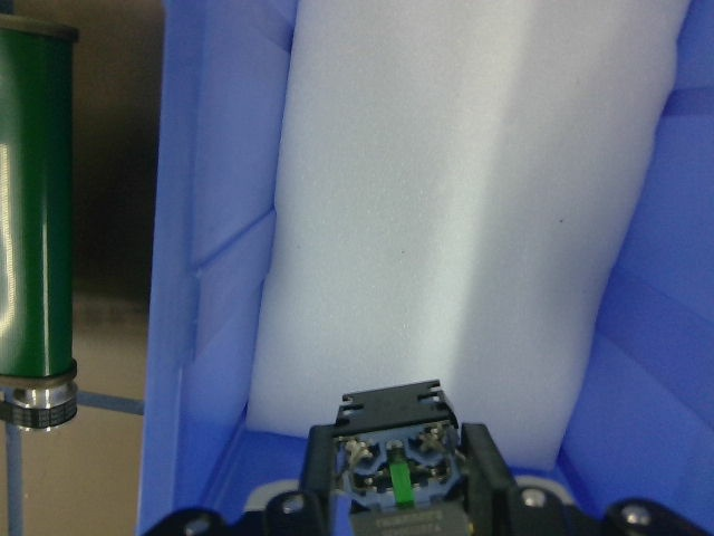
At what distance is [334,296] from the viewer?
282 millimetres

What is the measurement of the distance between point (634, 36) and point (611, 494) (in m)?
0.22

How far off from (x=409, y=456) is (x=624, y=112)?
201mm

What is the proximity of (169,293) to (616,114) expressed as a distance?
221 mm

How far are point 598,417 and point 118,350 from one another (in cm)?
27.4

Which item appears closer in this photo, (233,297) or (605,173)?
(233,297)

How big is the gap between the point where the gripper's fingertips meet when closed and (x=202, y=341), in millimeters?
78

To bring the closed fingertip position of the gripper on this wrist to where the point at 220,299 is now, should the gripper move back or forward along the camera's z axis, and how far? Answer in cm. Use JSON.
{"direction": "forward", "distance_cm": 3.5}

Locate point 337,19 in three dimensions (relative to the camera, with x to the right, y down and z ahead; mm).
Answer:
(-12, -116, 244)

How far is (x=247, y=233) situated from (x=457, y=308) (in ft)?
0.41

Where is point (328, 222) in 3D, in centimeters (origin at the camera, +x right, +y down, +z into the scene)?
(-1.8, -2.2, 27.1)

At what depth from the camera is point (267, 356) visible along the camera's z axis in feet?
0.96

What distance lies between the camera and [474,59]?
9.72 inches

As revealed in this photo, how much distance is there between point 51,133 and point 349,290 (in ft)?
0.51

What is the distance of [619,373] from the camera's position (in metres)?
0.26

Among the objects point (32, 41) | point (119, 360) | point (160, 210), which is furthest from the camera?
point (119, 360)

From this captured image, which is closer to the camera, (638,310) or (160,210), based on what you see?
(160,210)

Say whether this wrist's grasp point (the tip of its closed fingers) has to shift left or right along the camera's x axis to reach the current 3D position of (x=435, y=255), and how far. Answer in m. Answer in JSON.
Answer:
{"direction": "right", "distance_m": 0.027}

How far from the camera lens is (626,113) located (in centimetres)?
25.0

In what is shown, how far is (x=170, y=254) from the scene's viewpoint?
0.15 m

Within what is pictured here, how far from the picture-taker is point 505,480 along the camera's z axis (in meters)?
0.12

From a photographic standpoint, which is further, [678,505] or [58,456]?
[58,456]

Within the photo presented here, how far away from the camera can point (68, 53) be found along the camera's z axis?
0.22 m

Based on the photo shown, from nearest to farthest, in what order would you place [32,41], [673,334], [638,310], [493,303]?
1. [32,41]
2. [673,334]
3. [638,310]
4. [493,303]

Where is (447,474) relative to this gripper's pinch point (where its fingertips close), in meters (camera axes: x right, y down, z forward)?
(0.013, -0.002, -0.016)

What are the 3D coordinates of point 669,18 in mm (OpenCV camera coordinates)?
(142, -114, 237)

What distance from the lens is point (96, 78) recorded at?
0.27 meters
